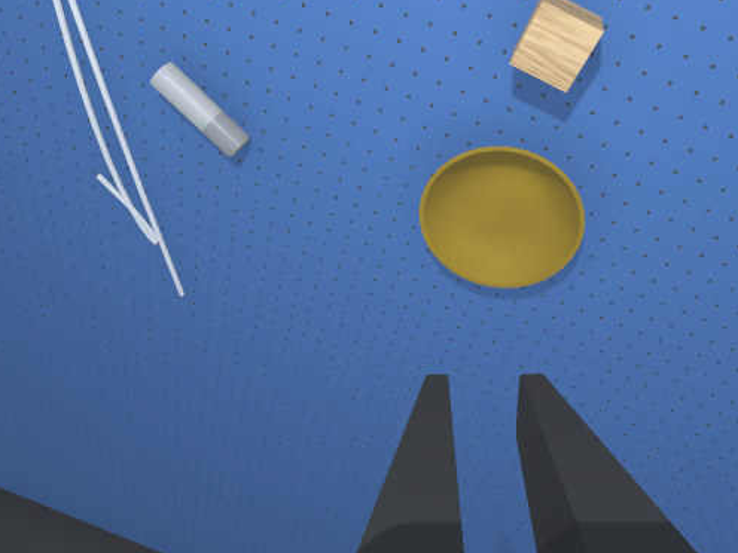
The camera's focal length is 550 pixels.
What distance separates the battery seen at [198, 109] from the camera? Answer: 0.380 meters.
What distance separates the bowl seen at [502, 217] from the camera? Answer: 0.376 meters.
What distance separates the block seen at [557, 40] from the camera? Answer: 0.271 meters.
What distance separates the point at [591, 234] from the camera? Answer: 0.367 meters.
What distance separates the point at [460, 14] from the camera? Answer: 0.309 meters.
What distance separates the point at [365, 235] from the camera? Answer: 0.426 meters.
